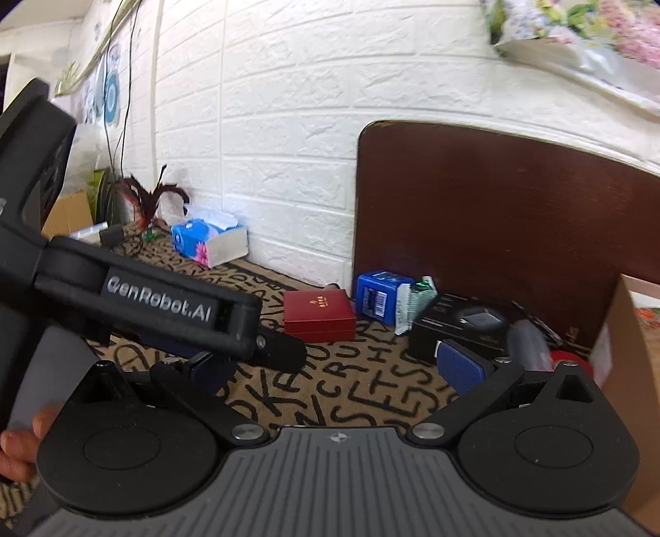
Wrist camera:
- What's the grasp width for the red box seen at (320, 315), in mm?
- 81 millimetres
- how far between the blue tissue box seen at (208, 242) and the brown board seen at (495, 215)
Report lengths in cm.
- 45.7 centimetres
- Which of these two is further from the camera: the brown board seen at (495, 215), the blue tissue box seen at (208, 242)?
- the blue tissue box
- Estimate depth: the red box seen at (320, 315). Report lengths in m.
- 0.347 metres
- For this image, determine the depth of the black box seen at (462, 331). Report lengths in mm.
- 293 millimetres
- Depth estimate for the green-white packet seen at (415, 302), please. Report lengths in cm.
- 36.0 centimetres
